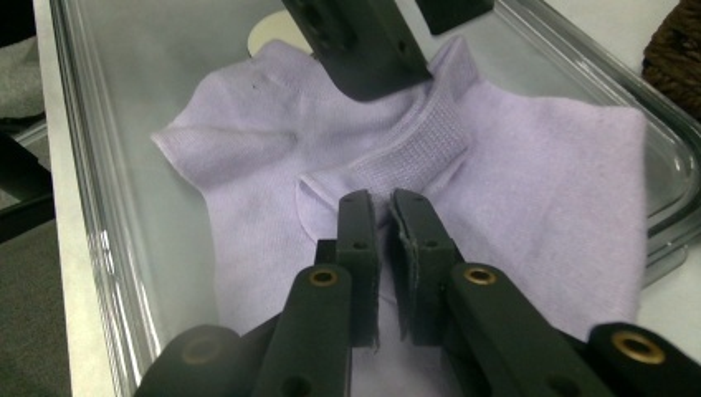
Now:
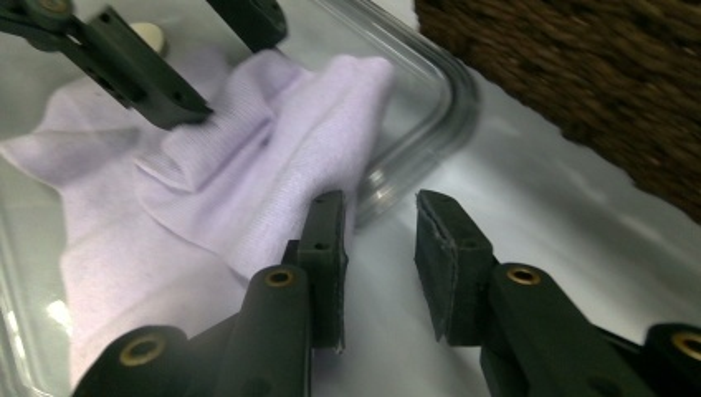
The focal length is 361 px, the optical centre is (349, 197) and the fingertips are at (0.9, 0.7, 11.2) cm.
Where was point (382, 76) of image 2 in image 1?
[643, 135]
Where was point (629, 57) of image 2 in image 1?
out of view
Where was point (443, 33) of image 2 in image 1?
[691, 92]
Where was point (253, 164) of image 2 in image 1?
[440, 204]
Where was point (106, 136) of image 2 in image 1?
[264, 140]
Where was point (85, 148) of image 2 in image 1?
[242, 151]
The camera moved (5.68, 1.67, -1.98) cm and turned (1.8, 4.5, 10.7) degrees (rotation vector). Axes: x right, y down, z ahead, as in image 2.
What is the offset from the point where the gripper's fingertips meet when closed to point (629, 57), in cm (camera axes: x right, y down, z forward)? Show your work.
Same point in image 1: out of view, so can't triangulate
Depth: about 9.6 cm
Right of the camera = (x - centre x) * depth / focal length = (629 - 349) * 9.6 / 361 = 7.4 cm
Down from the camera = (y - centre y) * depth / focal length = (57 - 197) * 9.6 / 361 = -3.7 cm
Offset = (right, down, depth) - fingertips = (7.4, -3.7, 9.6) - (0.9, 0.7, 11.2) = (6.5, -4.4, -1.6) cm
Would the fingertips close on that exact spot? no
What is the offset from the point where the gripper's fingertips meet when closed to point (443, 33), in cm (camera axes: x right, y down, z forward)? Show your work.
Same point in image 1: (691, 92)
Lens distortion: small
Corrected for the turn = (691, 92) rotated by (-1.8, -4.5, -10.7) degrees = (616, 56)
Shift in x = 616 - 443 = 173 px
Pixels from centre = 616 - 349 = 267 px
Depth = (focal length * move right - pixels from centre * move ahead) / shift = (361 * 5.68 - 267 * (-1.98)) / 173 = (2050.48 - (-528.66)) / 173 = 2579.14 / 173 = 14.9 cm
Right of the camera = (x - centre x) * depth / focal length = (443 - 349) * 14.9 / 361 = 3.9 cm
Down from the camera = (y - centre y) * depth / focal length = (33 - 197) * 14.9 / 361 = -6.8 cm
Offset = (right, down, depth) - fingertips = (3.9, -6.8, 14.9) - (0.9, 0.7, 11.2) = (3.0, -7.5, 3.7) cm
Would the fingertips close on that exact spot? no
